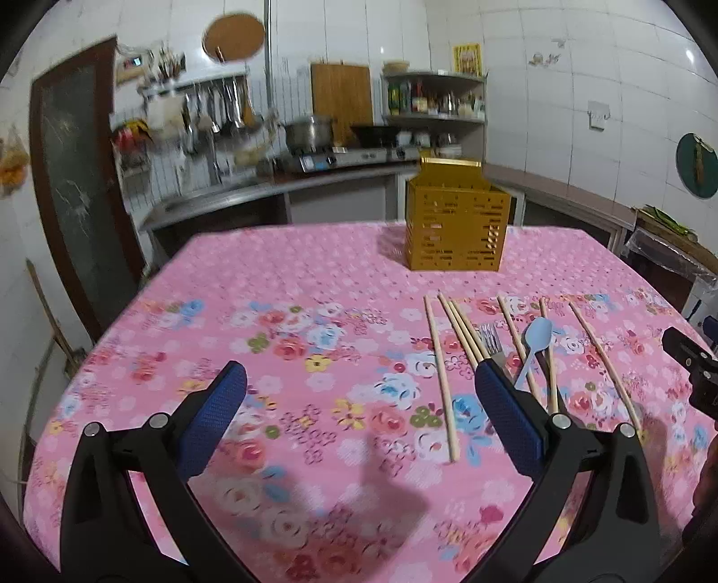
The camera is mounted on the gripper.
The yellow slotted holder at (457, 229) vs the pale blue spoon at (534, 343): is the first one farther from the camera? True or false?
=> true
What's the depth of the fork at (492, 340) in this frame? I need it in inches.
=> 11.2 inches
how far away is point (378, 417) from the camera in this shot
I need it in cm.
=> 21.4 centimetres
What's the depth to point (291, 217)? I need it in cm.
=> 112.7 centimetres
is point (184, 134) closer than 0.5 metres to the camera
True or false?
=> false
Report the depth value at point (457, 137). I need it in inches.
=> 70.9 inches
